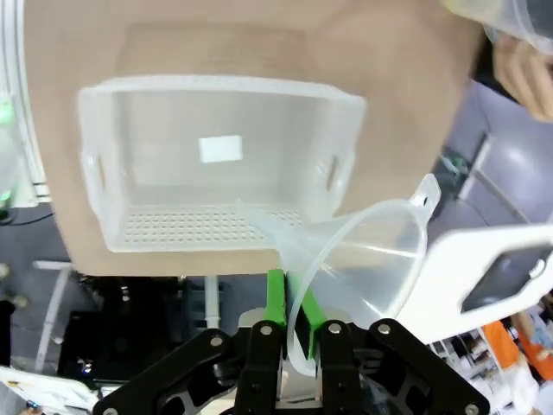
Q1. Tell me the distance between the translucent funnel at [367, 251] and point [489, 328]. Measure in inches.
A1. around 124.1 inches

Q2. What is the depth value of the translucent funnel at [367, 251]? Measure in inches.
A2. around 6.6 inches

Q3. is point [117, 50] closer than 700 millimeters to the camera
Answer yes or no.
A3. yes

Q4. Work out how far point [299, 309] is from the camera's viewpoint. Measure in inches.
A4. around 4.9 inches

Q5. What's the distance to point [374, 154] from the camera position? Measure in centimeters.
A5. around 43.5 centimeters

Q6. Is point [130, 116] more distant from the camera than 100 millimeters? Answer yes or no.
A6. yes

